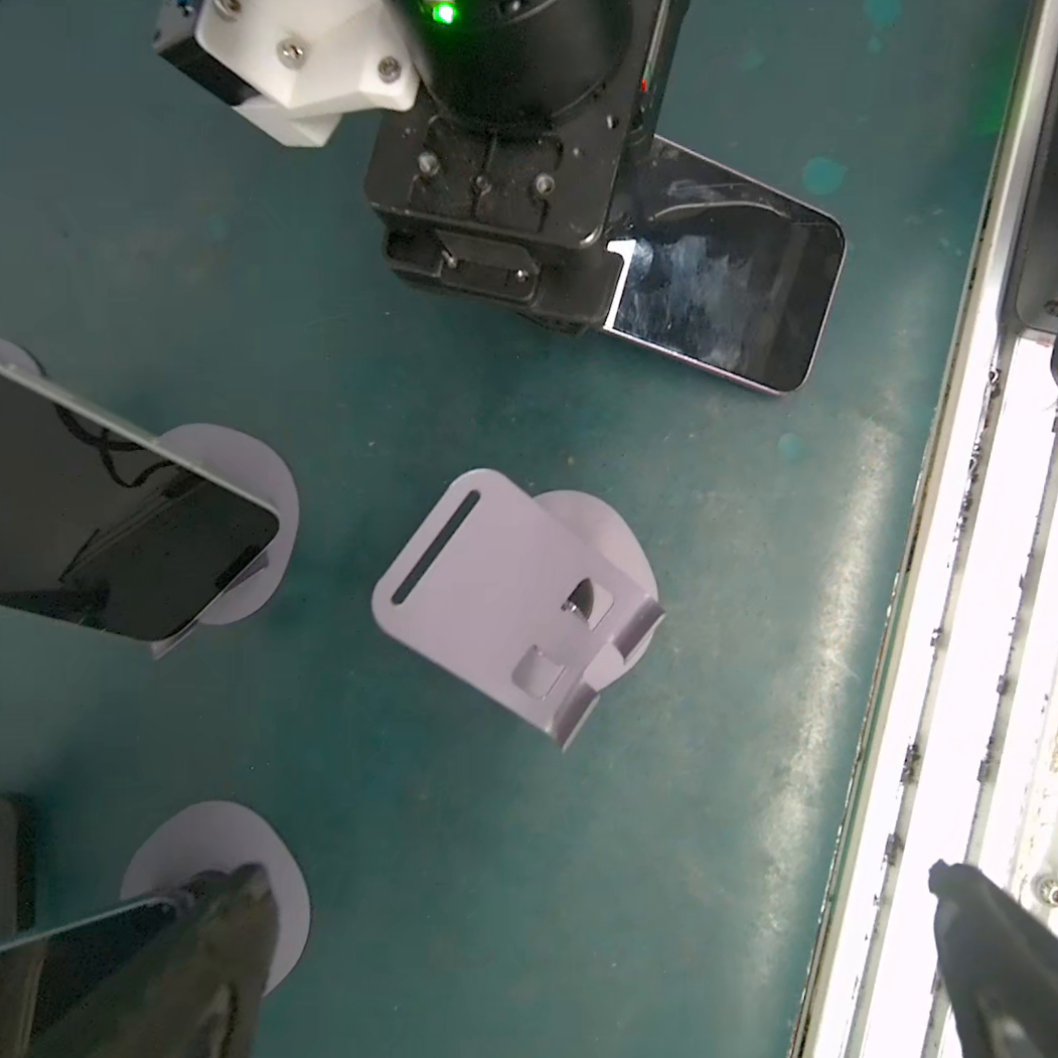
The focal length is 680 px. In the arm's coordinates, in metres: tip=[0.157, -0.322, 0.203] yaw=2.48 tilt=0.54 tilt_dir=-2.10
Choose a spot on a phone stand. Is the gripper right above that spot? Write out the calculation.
Phone stand: pixel (516, 590)
Where the gripper would land: (628, 687)
Error right in the image: about -0.034 m
Error up in the image: about 0.040 m
Image right, in the arm's axes = (cos(yaw), sin(yaw)) = (cos(2.48), sin(2.48)) = (-0.789, 0.614)
Image up, in the arm's axes = (-sin(yaw), cos(yaw)) = (-0.614, -0.789)
Move = error right * image right + error up * image up = -0.034 * (-0.789, 0.614) + 0.040 * (-0.614, -0.789) = (0.002, -0.052) m
Goal = tip + move = (0.157, -0.322) + (0.002, -0.052) = (0.159, -0.374) m
Distance to move = sqrt(0.002^2 + (-0.052)^2) = 0.052 m
Lined up (within 0.02 m)? 0.052 >= 0.02, so no
